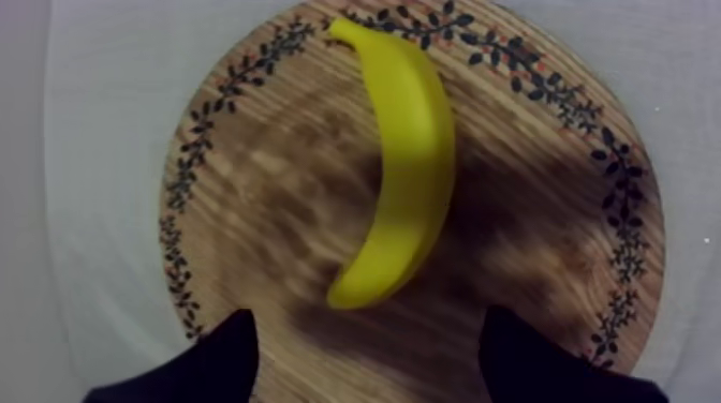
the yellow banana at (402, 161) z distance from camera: 20 centimetres
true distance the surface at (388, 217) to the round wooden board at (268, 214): 9 centimetres
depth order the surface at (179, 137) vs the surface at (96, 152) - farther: the surface at (96, 152)
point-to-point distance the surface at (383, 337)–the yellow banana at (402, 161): 12 centimetres
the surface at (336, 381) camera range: 28 centimetres
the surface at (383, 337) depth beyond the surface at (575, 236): 6 centimetres
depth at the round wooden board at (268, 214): 26 centimetres
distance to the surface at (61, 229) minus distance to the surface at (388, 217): 16 centimetres
